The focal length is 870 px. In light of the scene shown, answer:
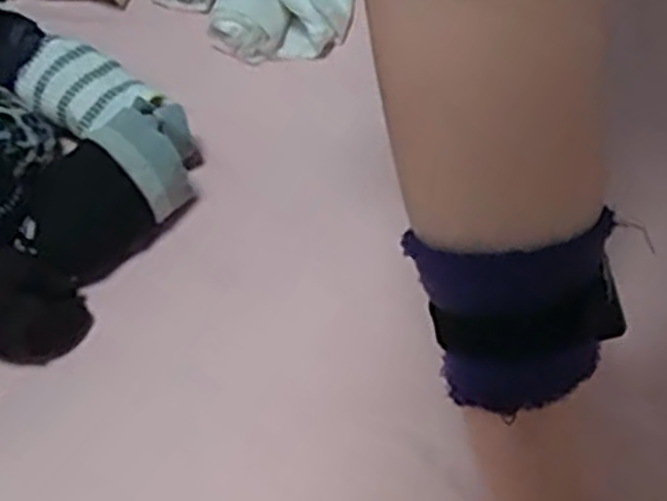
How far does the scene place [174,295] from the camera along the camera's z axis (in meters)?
0.57

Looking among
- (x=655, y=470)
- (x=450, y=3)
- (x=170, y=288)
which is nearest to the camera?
(x=450, y=3)

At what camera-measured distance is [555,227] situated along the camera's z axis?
32.5 centimetres

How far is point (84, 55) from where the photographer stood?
0.59 m

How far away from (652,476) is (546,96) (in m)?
0.24

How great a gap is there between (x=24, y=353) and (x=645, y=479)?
36.5 centimetres

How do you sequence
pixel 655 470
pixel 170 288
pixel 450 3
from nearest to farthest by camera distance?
pixel 450 3
pixel 655 470
pixel 170 288

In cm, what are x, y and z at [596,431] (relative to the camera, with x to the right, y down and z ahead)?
(14.4, 9.9, 45.2)

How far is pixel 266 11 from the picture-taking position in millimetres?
618

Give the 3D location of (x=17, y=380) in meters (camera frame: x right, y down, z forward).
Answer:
(-0.183, 0.079, 0.533)

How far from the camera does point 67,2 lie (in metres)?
0.69

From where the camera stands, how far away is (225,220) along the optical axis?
0.58m

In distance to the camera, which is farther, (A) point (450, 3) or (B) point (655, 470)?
(B) point (655, 470)

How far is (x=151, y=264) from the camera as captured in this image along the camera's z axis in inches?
22.40

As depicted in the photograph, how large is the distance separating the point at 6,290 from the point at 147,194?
0.10 m

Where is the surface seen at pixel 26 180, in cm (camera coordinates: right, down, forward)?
(-17.9, -3.8, 55.3)

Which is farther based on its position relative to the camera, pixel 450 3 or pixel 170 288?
pixel 170 288

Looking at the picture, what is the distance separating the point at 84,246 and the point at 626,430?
1.114 ft

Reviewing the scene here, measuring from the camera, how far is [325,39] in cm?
61.2

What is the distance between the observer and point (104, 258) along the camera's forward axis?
1.834 ft

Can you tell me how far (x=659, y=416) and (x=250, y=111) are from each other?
1.098ft

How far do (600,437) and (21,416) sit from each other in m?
0.34
